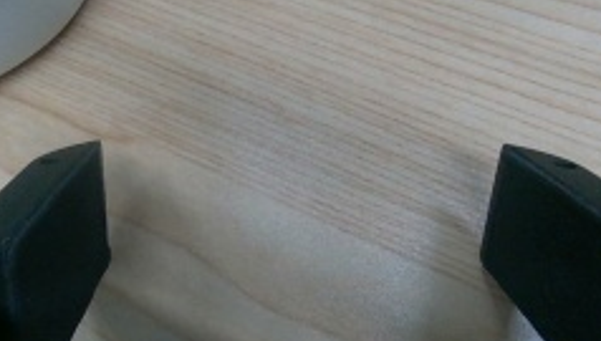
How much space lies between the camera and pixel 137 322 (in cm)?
10.8

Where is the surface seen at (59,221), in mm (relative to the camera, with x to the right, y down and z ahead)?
(-35, 7, 76)

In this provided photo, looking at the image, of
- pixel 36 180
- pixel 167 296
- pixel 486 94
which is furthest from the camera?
pixel 486 94

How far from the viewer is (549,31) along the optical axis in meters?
0.145

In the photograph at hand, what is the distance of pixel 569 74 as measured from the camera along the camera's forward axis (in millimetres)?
139

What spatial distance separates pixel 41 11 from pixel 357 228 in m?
0.089

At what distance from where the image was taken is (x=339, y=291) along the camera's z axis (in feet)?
0.372

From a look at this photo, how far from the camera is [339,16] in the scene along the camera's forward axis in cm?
14.4

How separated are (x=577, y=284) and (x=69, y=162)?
0.247ft

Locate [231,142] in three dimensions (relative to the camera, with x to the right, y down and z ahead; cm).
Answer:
(-1.6, -0.7, 12.7)

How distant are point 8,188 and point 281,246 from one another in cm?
5.8

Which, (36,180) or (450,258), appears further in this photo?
(450,258)

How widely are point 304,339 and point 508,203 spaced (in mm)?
46

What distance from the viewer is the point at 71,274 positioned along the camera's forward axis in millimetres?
79

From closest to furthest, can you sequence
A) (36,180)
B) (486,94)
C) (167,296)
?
(36,180), (167,296), (486,94)

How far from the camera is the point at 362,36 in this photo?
142 mm

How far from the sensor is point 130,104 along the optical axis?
0.426 ft

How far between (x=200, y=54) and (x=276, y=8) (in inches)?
0.96

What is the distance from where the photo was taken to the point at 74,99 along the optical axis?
13.0cm

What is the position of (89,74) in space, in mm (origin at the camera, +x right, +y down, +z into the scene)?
(-53, -24, 133)

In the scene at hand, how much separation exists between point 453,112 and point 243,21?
5.7cm

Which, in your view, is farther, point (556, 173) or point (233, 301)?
point (233, 301)

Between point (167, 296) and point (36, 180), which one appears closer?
point (36, 180)
